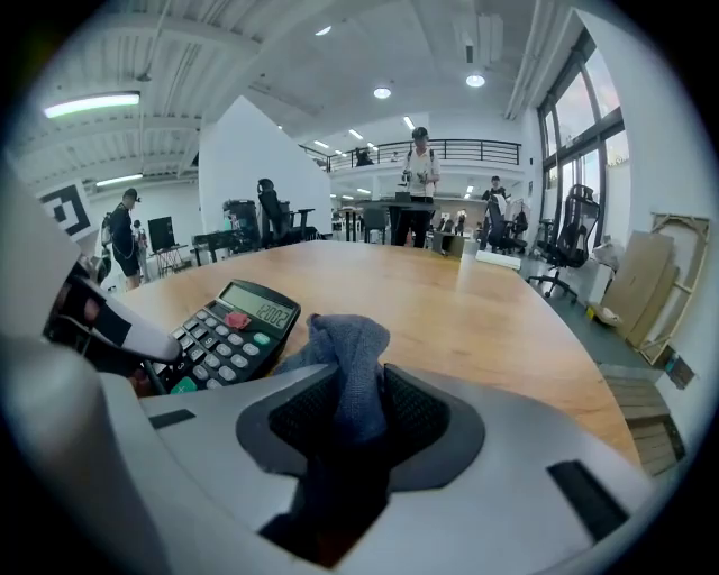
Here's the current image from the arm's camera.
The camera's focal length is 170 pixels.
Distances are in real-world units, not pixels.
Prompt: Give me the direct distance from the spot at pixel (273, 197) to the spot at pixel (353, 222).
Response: 199.4cm

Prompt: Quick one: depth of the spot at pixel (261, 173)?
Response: 276.9cm

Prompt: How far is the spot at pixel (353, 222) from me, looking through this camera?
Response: 354.4cm

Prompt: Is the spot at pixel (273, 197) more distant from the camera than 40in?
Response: yes

